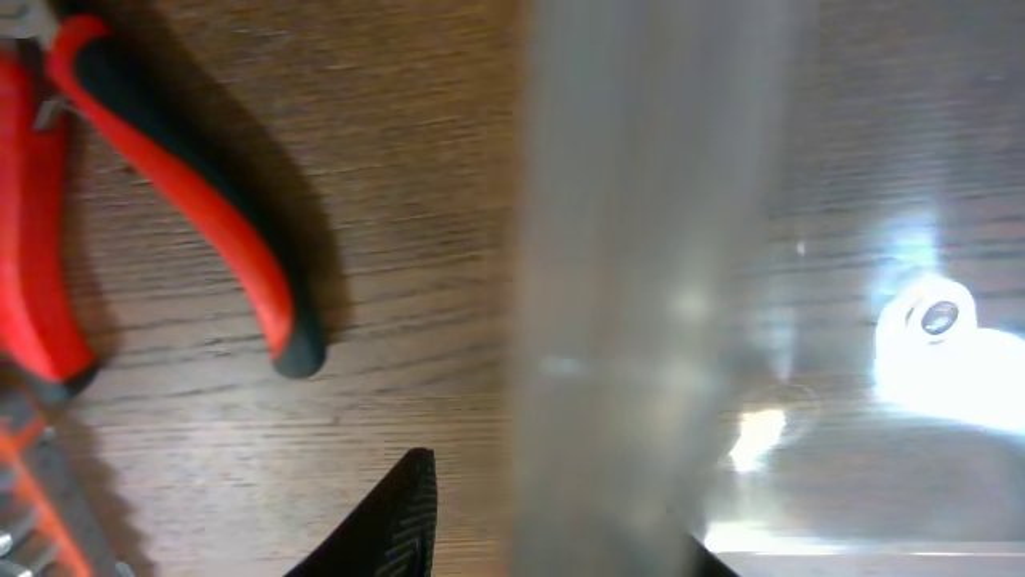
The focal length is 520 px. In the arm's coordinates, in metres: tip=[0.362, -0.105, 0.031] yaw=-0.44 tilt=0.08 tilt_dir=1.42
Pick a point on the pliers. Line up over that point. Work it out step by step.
Pliers: at (87, 69)
Spot straight below the gripper: (514, 361)
Error right in the image: about -0.082 m
Error up in the image: about 0.069 m
Image right, in the arm's axes = (cos(yaw), sin(yaw)) = (cos(-0.44), sin(-0.44)) = (0.905, -0.426)
Image up, in the arm's axes = (-sin(yaw), cos(yaw)) = (0.426, 0.905)
Move = error right * image right + error up * image up = -0.082 * (0.905, -0.426) + 0.069 * (0.426, 0.905) = (-0.045, 0.097) m
Target = tip + move = (0.362, -0.105) + (-0.045, 0.097) = (0.317, -0.008) m
Distance to move = sqrt((-0.045)^2 + 0.097^2) = 0.107 m
Already lined up (within 0.02 m)? 0.107 >= 0.02, so no
